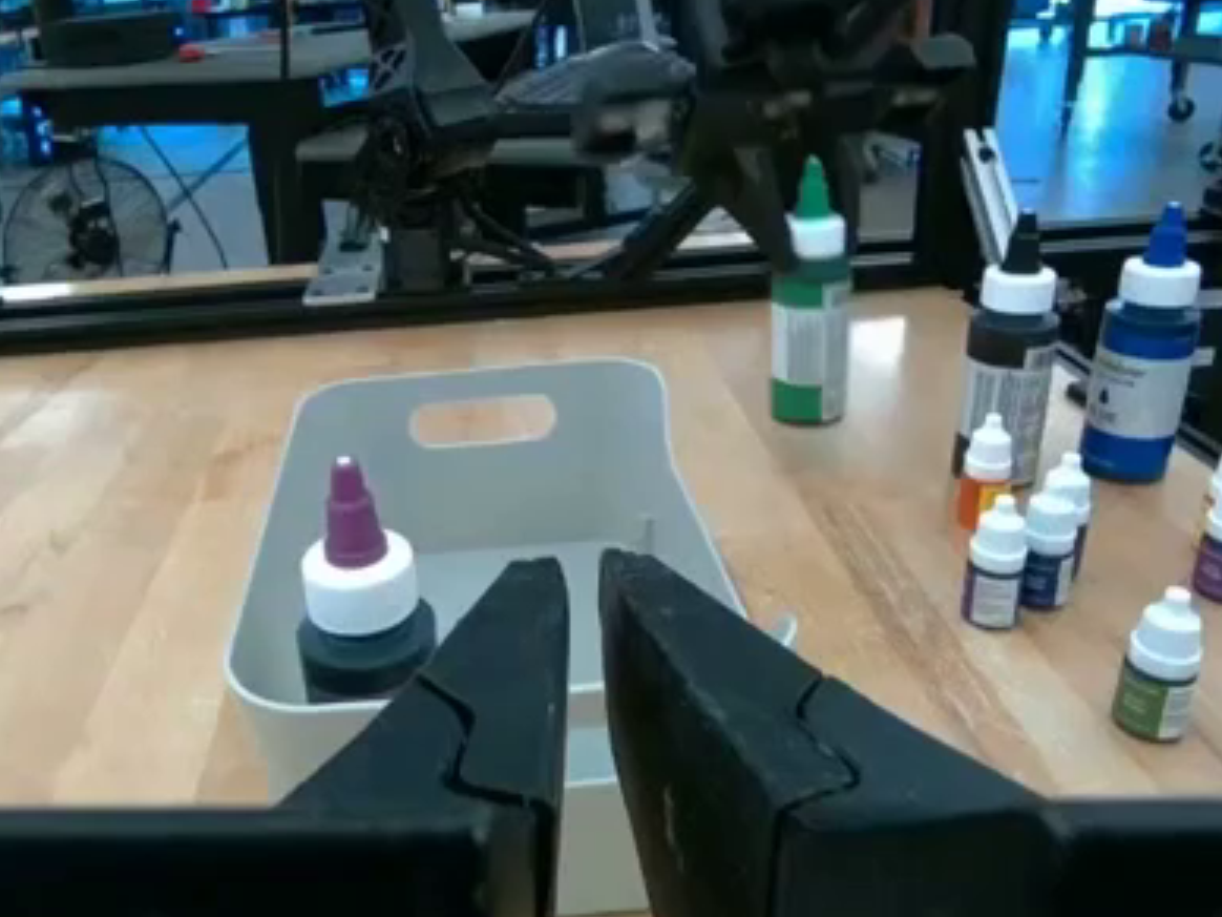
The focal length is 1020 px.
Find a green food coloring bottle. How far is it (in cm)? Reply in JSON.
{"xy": [810, 326], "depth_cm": 49.2}
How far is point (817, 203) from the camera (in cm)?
47.0
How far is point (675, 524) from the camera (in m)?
0.378
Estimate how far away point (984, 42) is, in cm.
65.1
